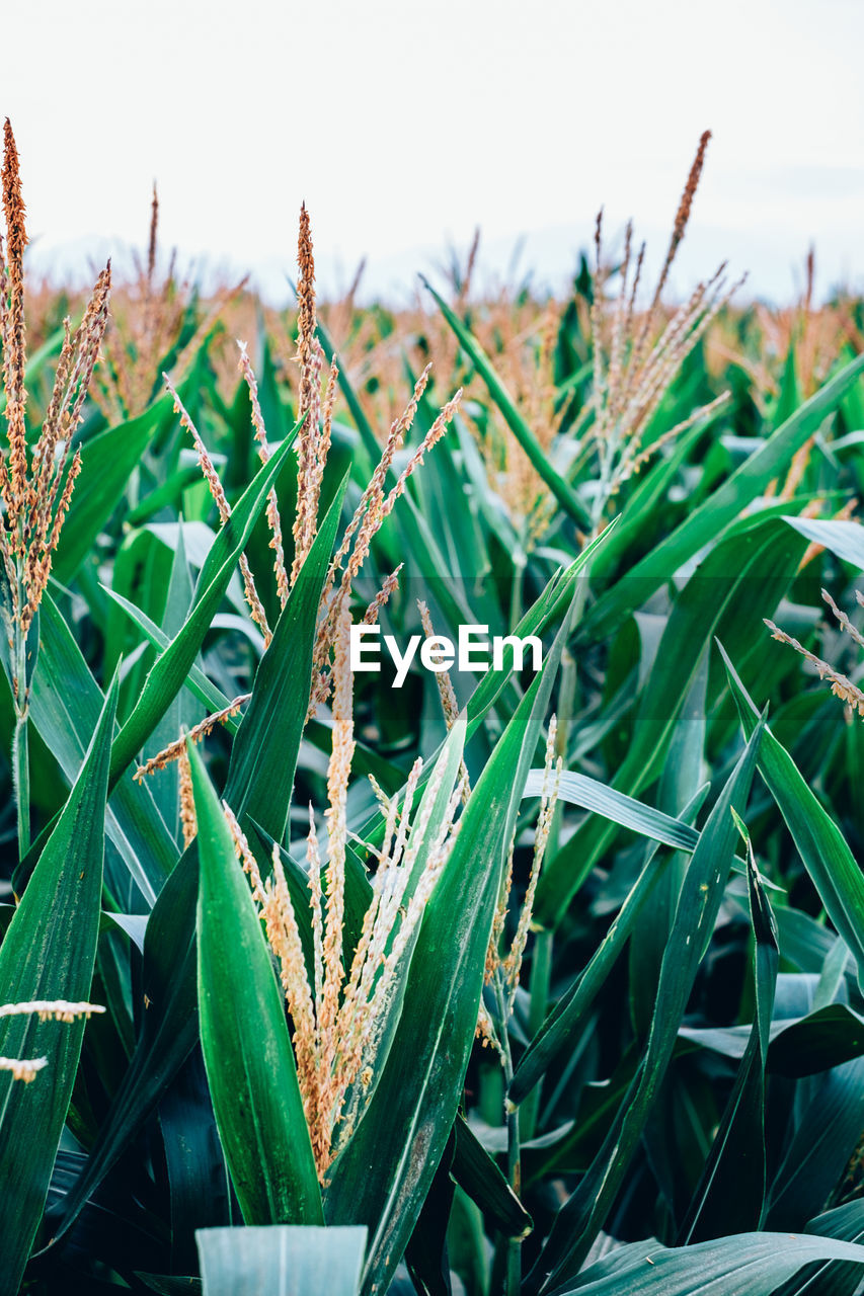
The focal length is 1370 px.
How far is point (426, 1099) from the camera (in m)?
0.946
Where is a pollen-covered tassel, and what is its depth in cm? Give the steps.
Location: (335, 842)
Opposite edges: (327, 1079), (346, 610)
Span in the image = √((346 − 327)² + (1079 − 610)²) = 469 px
Physical span ≈ 31.0 cm
Distance = focal length × physical span ÷ span in the image = 1370 × 31.0 ÷ 469 = 90.6 cm
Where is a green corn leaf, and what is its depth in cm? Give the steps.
Location: (248, 1036)
Opposite edges: (189, 744), (283, 1222)
Span in the image = √((283 − 189)² + (1222 − 744)²) = 487 px
Physical span ≈ 30.9 cm
Distance = focal length × physical span ÷ span in the image = 1370 × 30.9 ÷ 487 = 86.9 cm
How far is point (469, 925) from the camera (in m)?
0.950
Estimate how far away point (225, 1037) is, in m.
0.870
